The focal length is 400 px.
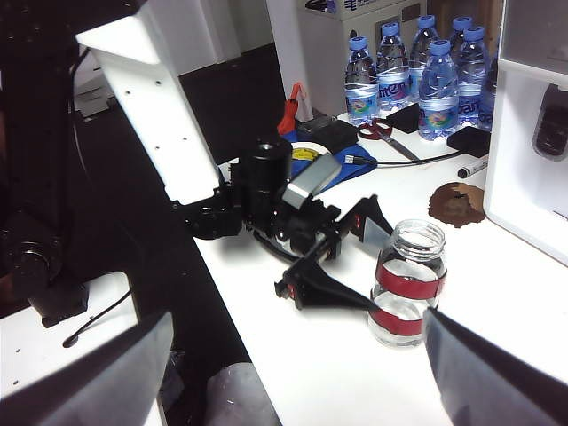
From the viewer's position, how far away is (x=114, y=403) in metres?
0.082

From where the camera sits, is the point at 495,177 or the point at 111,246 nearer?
the point at 495,177

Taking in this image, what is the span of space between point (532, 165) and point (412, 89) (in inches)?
16.07

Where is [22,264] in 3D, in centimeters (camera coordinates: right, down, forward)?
(-31.1, 6.2, 47.4)

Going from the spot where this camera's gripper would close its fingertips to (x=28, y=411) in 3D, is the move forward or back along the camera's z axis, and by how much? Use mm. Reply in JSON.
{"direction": "back", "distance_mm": 30}

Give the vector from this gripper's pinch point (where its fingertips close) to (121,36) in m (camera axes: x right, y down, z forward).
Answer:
(-0.133, -0.185, 0.247)

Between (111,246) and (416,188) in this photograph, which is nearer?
(416,188)

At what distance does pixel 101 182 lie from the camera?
249.1cm

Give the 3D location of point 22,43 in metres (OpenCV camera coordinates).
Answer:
(-0.222, -0.141, 0.336)

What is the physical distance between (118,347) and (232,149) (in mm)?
2439

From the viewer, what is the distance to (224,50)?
3.558 meters

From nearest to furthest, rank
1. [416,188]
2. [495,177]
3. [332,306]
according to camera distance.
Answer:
[332,306]
[495,177]
[416,188]

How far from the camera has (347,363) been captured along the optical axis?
434 mm

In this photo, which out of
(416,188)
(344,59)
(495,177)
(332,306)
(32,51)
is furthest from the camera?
(344,59)

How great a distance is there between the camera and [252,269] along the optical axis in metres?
0.569

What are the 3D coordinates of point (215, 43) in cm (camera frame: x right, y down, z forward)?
(-63.5, -145.2, 348.3)

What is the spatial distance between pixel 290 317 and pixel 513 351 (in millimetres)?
241

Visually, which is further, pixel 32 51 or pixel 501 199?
pixel 501 199

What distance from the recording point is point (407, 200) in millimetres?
626

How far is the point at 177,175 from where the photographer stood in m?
0.450

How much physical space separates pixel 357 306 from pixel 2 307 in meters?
0.531

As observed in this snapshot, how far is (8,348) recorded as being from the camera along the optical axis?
53.4 cm

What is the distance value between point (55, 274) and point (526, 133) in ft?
1.953

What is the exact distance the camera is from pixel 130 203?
7.342 feet

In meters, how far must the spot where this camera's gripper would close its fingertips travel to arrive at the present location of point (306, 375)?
0.364

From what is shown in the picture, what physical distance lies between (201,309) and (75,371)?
5.045 feet

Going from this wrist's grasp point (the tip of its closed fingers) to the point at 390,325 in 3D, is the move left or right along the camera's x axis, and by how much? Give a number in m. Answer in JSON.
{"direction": "right", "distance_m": 0.109}
